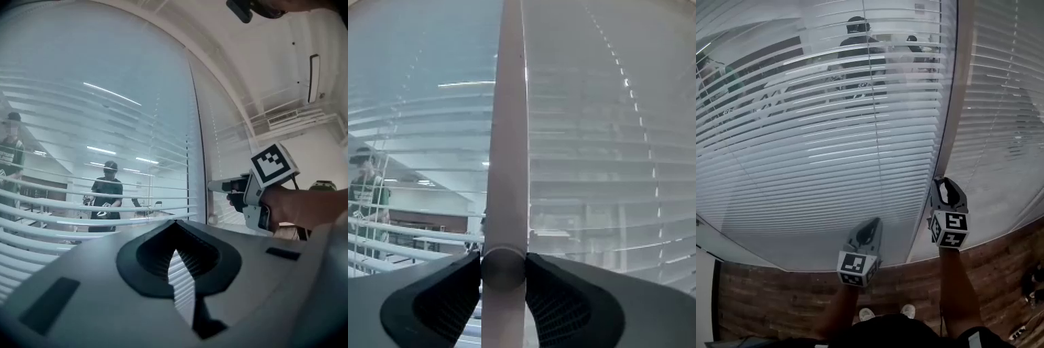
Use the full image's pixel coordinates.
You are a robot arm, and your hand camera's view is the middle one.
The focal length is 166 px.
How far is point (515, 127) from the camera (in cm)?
13.1
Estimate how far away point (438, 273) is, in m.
0.07
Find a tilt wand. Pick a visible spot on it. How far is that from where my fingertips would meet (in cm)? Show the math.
Where the fingertips would meet: at (489, 248), depth ≈ 10.7 cm
Tilt wand: at (507, 165), depth ≈ 12.2 cm
Ahead = object depth − fingertip depth = 12.2 − 10.7 = 1.5 cm
Right of the fingertips ≈ 1.2 cm
Down from the fingertips ≈ -5.6 cm
Distance = √(ahead² + right² + down²) = √(1.5² + 1.2² + (-5.6)²) = 5.9 cm
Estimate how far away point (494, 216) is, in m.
0.12
